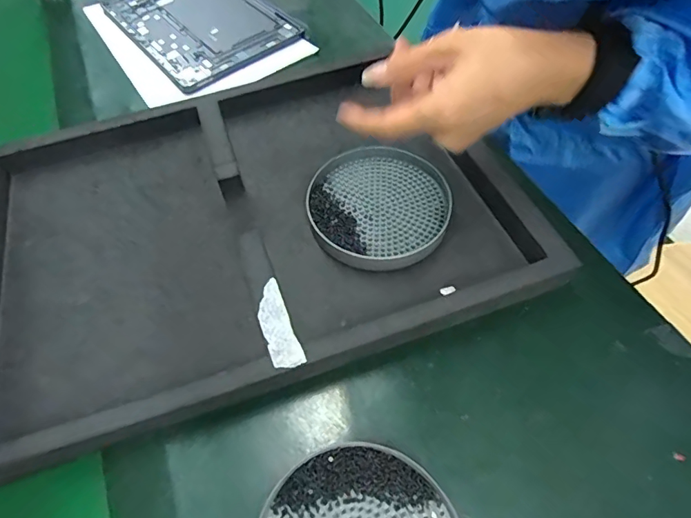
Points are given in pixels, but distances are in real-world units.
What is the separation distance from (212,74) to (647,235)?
0.511 metres

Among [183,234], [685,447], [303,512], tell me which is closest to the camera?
[303,512]

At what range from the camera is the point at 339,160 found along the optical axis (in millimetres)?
392

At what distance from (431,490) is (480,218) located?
0.206 m

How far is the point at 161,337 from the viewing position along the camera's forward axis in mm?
324

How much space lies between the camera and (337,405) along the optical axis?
30.8 centimetres

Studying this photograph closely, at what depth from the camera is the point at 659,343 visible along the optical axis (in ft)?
1.079

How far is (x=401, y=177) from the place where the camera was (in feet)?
1.276

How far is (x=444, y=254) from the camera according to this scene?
356 mm

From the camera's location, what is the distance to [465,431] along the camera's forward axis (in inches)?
12.14

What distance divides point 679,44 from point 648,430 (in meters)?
0.234

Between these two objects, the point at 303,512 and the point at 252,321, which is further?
the point at 252,321

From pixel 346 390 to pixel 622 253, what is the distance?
40.4 cm

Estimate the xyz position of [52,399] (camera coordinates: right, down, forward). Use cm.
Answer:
(-19.6, 9.4, 29.4)

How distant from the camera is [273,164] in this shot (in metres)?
0.409

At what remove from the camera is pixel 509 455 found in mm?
300

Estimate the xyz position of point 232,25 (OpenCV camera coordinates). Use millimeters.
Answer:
(-141, -293, 542)

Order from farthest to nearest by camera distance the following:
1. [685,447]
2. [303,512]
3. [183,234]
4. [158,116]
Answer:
[158,116] → [183,234] → [685,447] → [303,512]

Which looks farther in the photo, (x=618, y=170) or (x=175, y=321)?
(x=618, y=170)

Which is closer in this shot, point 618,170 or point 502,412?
point 502,412

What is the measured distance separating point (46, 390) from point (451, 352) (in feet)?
0.925

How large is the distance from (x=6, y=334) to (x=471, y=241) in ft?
1.183

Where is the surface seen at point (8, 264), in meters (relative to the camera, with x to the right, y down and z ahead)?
(-0.276, 0.005, 0.353)
